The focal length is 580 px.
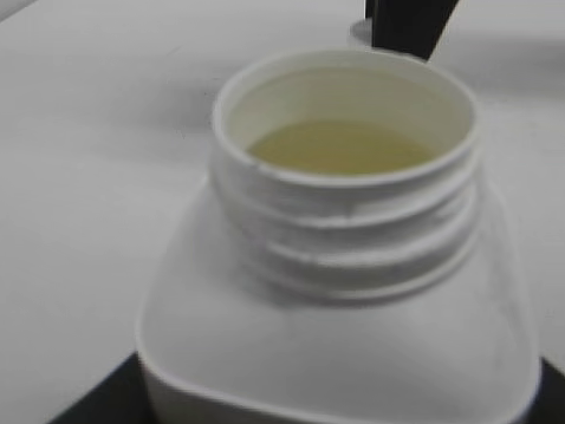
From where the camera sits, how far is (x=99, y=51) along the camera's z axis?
1.157 ft

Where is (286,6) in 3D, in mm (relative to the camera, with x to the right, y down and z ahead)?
(3, -141, 393)

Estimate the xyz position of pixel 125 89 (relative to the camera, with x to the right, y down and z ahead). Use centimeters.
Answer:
(-8.4, -6.6, 31.7)

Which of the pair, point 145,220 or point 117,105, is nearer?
point 145,220

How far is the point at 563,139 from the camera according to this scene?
0.851 feet

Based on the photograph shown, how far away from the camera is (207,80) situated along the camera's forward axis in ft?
1.047

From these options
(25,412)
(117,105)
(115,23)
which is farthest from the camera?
(115,23)

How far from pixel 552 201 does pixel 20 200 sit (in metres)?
0.218

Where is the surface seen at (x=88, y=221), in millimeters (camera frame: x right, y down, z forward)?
(-77, 3, 238)

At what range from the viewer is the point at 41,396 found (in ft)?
0.593

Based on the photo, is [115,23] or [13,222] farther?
[115,23]

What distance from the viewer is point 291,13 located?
0.384 metres

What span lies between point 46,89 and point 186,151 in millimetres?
104

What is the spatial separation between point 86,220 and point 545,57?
0.848ft

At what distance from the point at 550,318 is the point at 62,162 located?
0.211 metres

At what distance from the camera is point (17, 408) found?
0.585ft

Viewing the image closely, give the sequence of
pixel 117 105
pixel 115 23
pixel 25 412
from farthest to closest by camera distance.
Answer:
pixel 115 23
pixel 117 105
pixel 25 412

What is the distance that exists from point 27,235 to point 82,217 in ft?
0.066

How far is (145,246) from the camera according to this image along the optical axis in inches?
8.90

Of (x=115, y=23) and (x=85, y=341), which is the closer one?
(x=85, y=341)

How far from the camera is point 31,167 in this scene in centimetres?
26.8

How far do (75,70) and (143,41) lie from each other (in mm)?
47

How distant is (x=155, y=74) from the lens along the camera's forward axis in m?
0.328
